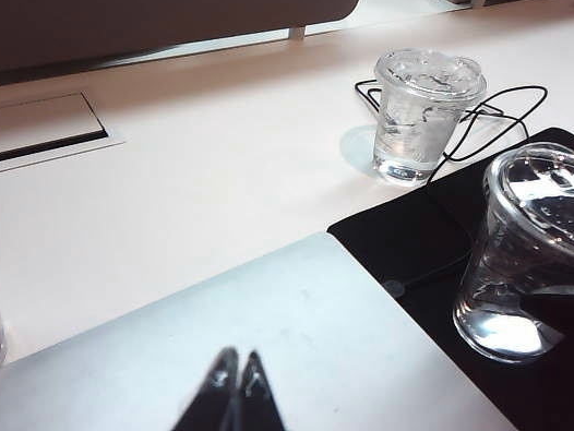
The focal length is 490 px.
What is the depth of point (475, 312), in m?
0.33
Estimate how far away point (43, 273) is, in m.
0.35
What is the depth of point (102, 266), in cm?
36.3
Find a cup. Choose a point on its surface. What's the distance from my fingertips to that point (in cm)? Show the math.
Where the fingertips would meet: at (241, 369), depth ~ 9.5 cm
Cup: at (553, 237), depth ~ 25.7 cm
Forward = object depth - fingertip depth = 25.7 - 9.5 = 16.2 cm
Right of the fingertips ~ 14.5 cm
Down from the fingertips ~ -0.3 cm
Straight-line distance = sqrt(forward**2 + right**2 + down**2) = sqrt(16.2**2 + 14.5**2 + (-0.3)**2) = 21.7 cm
